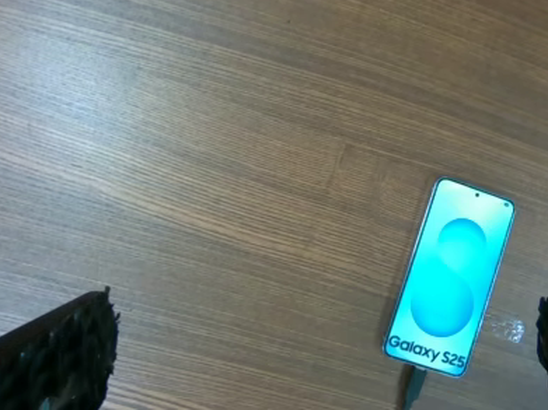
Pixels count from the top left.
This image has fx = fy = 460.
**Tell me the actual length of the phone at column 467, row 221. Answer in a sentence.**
I'd say 14.6 centimetres.

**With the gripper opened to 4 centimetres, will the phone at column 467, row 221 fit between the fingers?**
no

